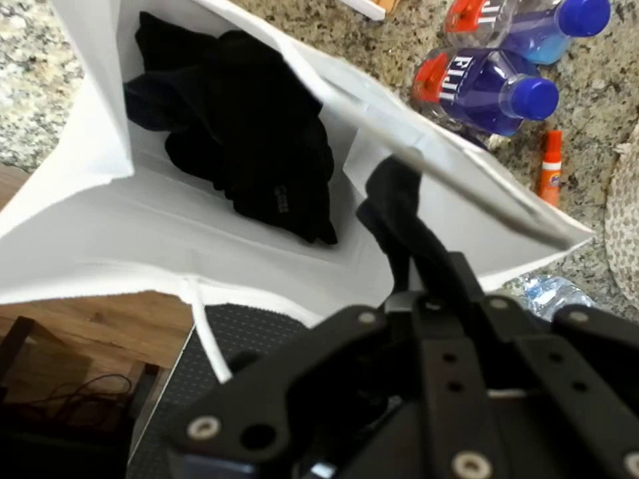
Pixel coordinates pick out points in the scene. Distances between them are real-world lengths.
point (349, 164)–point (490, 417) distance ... 15.9 inches
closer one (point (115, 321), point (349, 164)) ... Point (349, 164)
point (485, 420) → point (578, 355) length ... 1.3 inches
